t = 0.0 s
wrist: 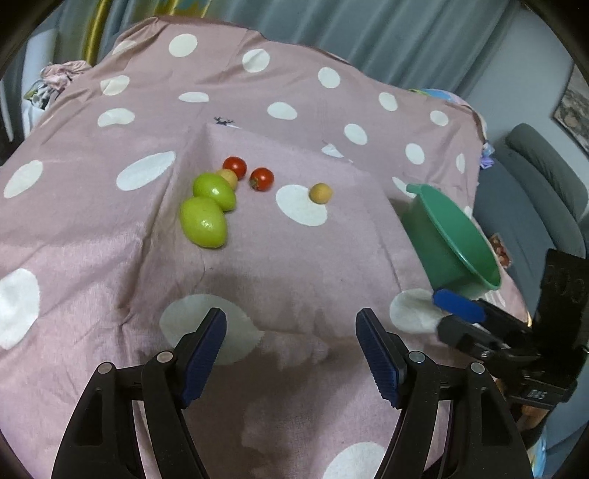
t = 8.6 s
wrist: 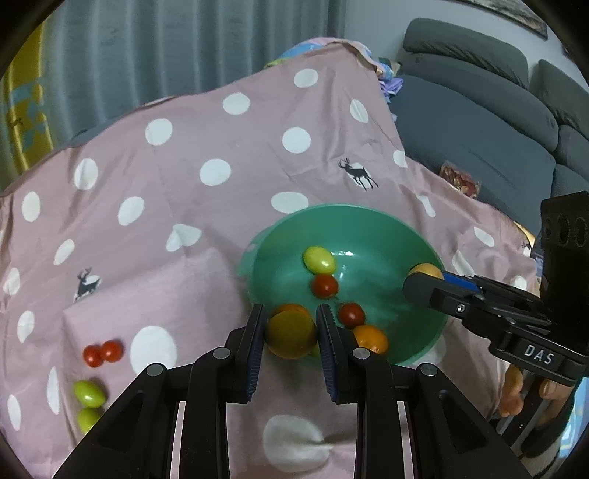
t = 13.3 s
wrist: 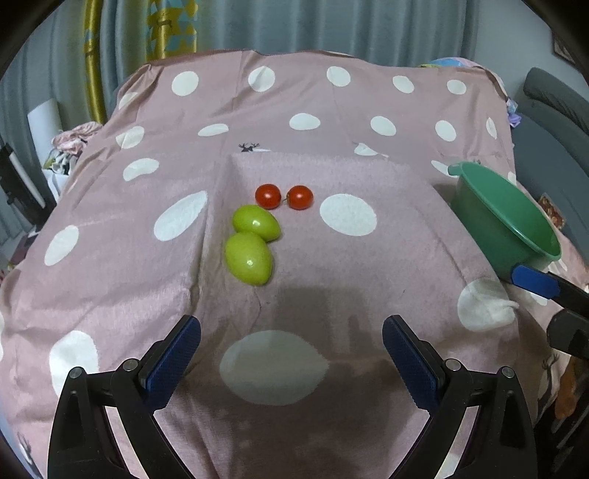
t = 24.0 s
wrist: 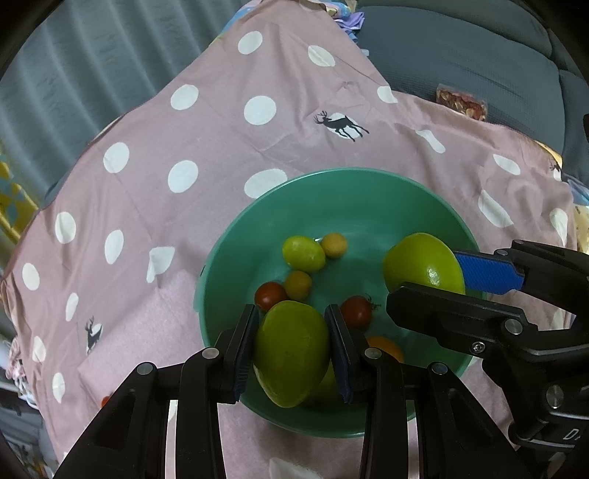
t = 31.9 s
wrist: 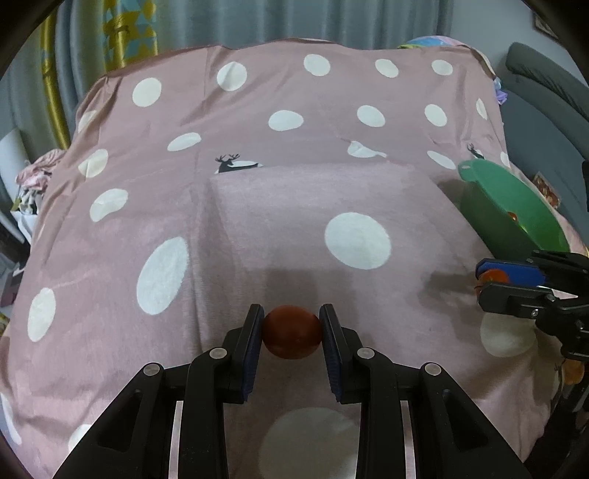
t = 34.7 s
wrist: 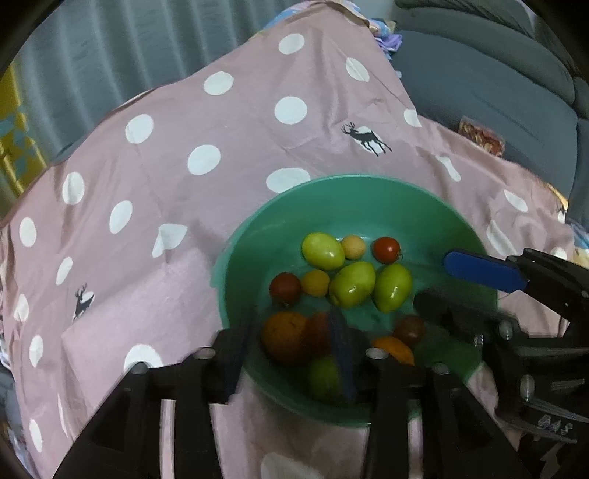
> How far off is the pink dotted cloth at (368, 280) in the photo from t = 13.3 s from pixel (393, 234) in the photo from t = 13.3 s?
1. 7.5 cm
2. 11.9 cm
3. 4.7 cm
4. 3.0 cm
1
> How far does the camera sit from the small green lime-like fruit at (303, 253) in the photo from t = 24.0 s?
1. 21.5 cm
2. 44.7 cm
1
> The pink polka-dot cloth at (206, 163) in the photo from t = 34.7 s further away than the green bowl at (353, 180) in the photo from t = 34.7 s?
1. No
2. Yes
2
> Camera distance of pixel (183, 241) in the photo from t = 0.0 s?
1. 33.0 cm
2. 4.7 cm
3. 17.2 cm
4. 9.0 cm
3
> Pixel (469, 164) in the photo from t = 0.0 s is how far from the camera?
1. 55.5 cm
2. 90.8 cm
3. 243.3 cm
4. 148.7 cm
1
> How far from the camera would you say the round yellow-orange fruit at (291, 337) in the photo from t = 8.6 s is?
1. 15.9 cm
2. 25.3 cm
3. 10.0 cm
3
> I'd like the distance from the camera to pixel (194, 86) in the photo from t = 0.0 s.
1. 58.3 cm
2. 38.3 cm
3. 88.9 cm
2
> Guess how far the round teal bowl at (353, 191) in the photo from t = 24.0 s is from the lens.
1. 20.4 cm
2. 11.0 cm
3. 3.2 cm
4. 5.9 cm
1
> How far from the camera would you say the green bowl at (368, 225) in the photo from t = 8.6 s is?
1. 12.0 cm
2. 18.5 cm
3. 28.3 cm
3
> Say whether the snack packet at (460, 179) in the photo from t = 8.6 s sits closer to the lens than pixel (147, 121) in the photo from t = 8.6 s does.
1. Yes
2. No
2
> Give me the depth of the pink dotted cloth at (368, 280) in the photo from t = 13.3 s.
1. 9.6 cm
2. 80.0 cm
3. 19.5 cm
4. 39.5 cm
3
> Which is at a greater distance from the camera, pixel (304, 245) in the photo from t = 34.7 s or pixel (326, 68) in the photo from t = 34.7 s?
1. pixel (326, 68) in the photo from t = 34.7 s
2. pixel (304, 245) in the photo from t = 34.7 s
1
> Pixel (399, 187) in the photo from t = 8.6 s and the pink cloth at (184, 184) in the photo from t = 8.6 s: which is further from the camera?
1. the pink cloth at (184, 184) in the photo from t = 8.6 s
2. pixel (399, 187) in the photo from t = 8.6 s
2
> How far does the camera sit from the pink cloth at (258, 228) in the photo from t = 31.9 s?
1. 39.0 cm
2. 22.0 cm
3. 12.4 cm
2
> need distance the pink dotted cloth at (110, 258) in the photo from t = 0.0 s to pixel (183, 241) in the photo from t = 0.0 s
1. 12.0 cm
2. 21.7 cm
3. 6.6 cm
3
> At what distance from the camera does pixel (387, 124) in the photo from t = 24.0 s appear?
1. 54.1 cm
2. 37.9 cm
2
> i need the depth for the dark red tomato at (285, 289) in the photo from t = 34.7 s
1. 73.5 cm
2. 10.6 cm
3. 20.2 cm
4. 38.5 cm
3
